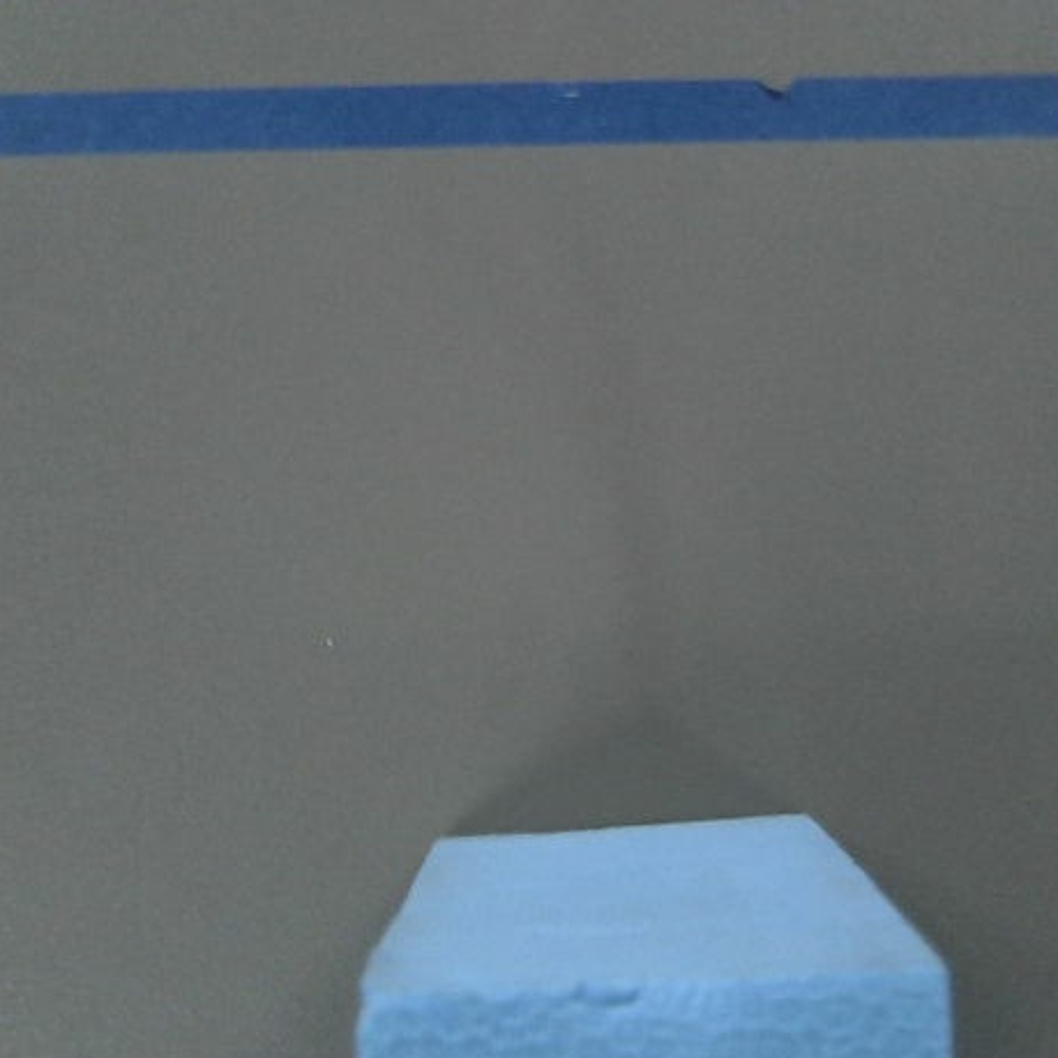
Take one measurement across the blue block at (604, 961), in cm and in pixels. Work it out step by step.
Actual span ≈ 6.3 cm
Opposite edges: (369, 961), (939, 961)
Span in pixels = 939 - 369 = 570 px
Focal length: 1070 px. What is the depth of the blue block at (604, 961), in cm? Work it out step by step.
Depth = focal length · actual span / span in pixels = 1070 · 6.3 / 570 = 11.8 cm
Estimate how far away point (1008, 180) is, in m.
0.175
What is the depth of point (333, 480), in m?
0.174
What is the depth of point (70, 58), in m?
0.175
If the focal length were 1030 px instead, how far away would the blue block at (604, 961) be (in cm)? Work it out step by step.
Depth = focal length · actual span / span in pixels = 1030 · 6.3 / 570 = 11.4 cm
